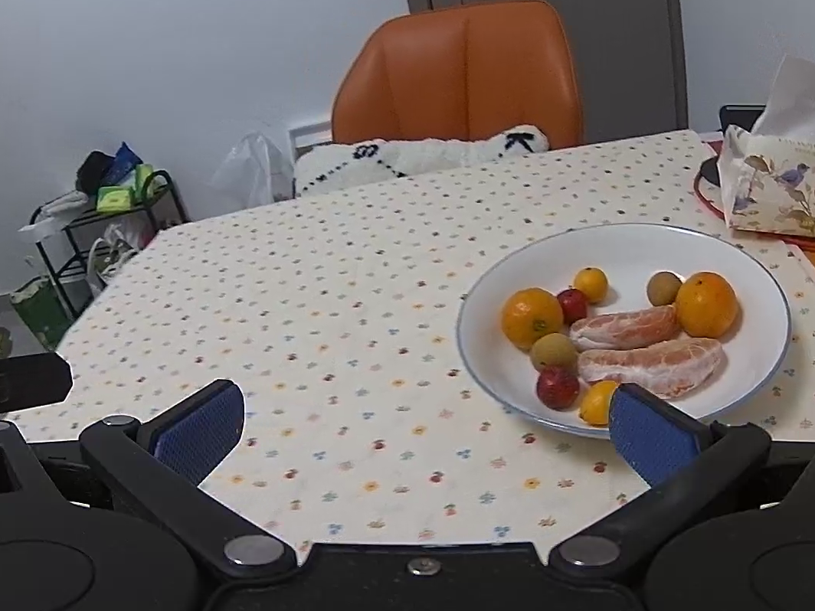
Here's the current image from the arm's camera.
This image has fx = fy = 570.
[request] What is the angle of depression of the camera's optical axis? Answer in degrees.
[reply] 33
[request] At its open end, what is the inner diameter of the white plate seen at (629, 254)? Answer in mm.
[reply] 192
